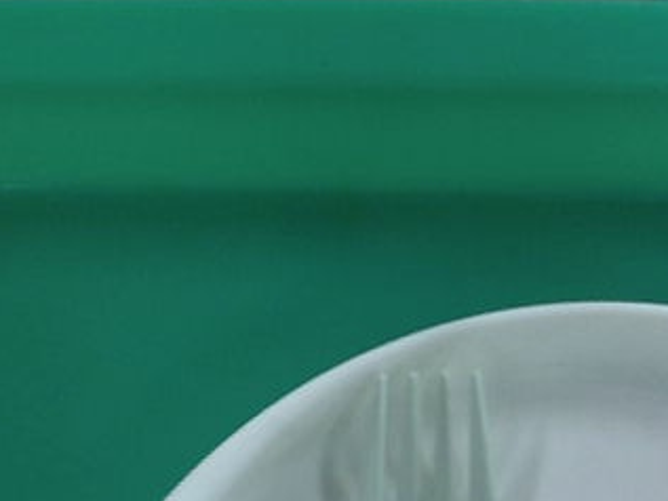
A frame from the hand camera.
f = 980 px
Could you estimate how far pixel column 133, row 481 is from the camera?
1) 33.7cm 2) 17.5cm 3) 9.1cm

2)

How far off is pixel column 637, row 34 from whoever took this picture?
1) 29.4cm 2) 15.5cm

2)

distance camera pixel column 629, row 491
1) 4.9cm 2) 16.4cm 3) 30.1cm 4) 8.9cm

2)

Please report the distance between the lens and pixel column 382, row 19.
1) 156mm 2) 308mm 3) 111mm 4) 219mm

1)

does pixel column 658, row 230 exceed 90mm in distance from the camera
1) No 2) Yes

2)

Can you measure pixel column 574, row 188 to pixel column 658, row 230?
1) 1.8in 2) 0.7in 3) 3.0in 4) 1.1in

2)

